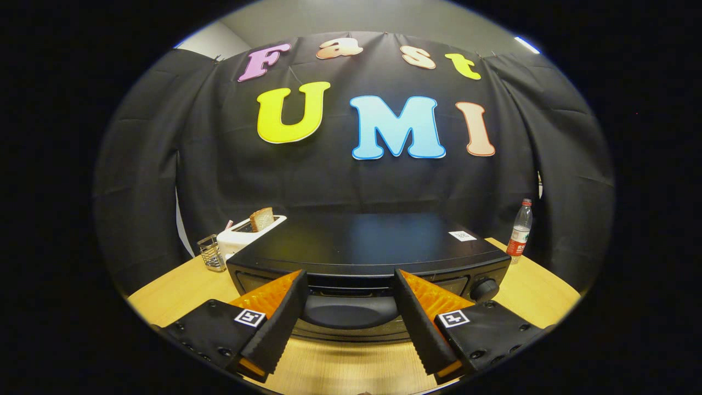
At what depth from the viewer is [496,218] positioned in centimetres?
61.2

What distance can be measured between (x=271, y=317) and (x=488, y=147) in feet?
2.837

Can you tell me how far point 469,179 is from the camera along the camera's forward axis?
0.590 meters

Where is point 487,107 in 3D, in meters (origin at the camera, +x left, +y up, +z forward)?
(-0.633, 0.511, 0.539)

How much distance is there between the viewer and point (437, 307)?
7.7cm

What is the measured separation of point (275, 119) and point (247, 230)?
0.477 meters

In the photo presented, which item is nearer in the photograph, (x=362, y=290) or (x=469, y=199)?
(x=362, y=290)

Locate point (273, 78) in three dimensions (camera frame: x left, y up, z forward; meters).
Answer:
(0.372, 0.626, 0.535)

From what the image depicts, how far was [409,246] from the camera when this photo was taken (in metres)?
0.207

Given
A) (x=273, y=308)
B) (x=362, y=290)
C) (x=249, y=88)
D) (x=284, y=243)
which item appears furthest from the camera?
(x=249, y=88)

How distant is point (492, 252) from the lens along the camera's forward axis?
0.158m

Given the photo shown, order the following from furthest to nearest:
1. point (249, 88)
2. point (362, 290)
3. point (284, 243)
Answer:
point (249, 88) → point (284, 243) → point (362, 290)

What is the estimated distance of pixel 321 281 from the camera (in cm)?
14.8

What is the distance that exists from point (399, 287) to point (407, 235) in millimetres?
132

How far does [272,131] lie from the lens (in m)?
0.560

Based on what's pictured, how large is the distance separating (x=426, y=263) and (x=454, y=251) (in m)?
0.050

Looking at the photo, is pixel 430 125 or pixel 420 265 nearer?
pixel 420 265

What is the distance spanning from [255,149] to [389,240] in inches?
24.11

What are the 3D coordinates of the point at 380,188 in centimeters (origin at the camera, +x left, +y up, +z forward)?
(-8.4, 4.5, 59.8)

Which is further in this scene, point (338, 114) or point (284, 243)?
point (338, 114)

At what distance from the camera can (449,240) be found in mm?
213

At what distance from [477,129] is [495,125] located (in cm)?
14.8

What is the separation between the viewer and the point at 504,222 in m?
0.600
